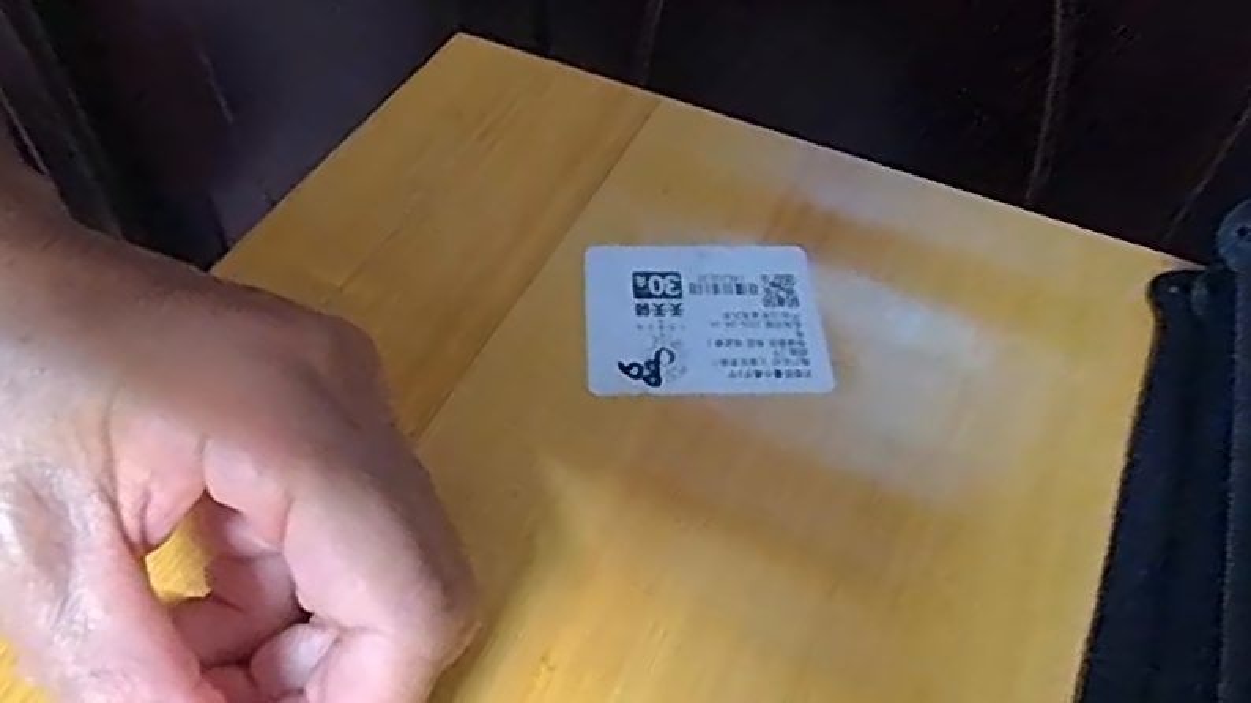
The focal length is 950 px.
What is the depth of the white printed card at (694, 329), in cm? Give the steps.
Edge pixels: (584, 320), (821, 318)
Real span ≈ 6.1 cm
Span in the image = √((821 - 584)² + (320 - 318)²) = 237 px
Distance from the camera = focal length × real span / span in the image = 950 × 6.1 / 237 = 24.5 cm
